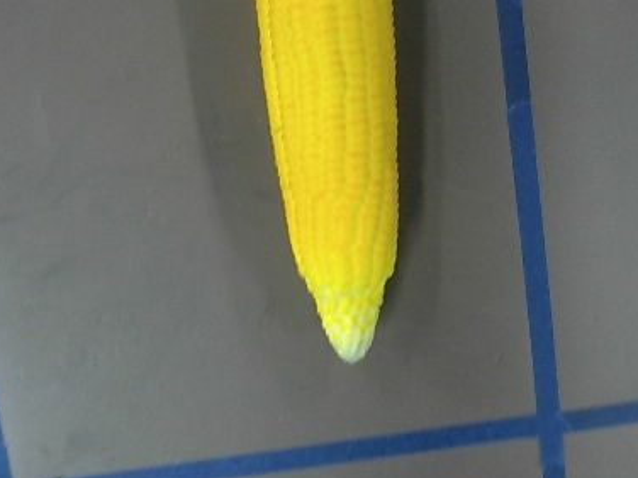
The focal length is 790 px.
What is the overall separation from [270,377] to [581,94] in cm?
17.1

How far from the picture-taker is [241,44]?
310 mm

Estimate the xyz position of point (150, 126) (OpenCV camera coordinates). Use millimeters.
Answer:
(-68, -45, 311)

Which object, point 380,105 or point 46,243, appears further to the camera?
point 46,243

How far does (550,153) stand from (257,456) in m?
0.176

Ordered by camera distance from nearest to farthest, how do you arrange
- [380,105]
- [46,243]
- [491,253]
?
[380,105] → [46,243] → [491,253]

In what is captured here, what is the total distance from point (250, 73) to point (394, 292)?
108 millimetres

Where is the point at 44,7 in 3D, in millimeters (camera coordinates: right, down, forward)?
(-107, -91, 299)

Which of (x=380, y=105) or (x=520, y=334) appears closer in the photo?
(x=380, y=105)

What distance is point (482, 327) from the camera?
339 millimetres

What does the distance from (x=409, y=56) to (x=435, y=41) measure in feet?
0.038

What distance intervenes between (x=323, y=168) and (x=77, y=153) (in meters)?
0.103

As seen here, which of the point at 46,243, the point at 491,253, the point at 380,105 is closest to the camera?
the point at 380,105

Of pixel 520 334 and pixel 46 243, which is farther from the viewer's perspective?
pixel 520 334

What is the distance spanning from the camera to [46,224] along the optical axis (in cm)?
31.2

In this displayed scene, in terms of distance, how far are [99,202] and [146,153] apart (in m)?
0.028

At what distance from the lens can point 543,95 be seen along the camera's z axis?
0.326 metres

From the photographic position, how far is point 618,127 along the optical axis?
0.331 metres

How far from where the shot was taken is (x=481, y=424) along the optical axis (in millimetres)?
346

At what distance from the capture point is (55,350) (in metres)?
0.321

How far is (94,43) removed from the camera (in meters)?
0.303

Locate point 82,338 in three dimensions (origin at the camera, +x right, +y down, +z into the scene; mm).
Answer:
(-99, 42, 321)

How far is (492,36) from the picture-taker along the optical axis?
1.050ft
